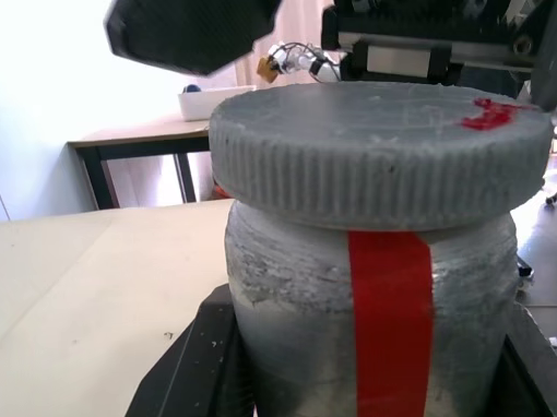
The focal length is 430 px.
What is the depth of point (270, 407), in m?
0.07
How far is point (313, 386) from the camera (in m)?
0.06
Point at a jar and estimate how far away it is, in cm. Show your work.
Location: (376, 359)
Edges: (234, 303), (510, 303)
Span in pixels = 510 - 234 = 276 px
True span: about 4.1 cm
Depth = focal length * true span / span in pixels = 430 * 4.1 / 276 = 6.4 cm
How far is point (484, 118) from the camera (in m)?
0.06
